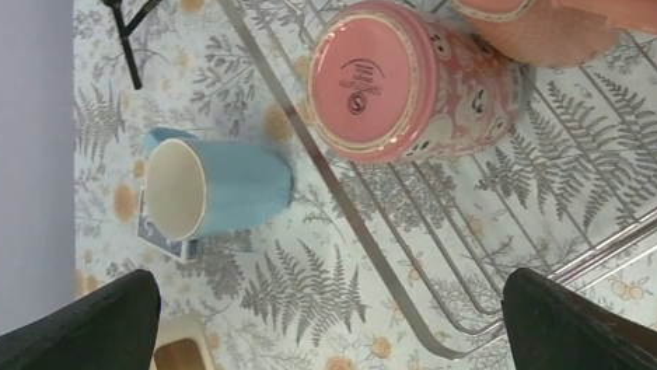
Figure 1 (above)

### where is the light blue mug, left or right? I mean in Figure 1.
Left.

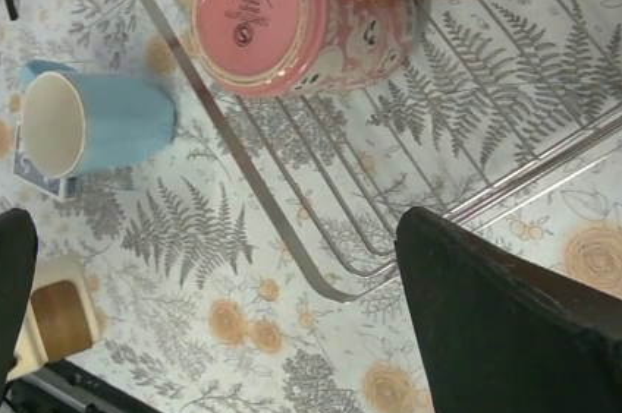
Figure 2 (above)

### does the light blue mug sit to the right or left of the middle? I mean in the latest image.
Left.

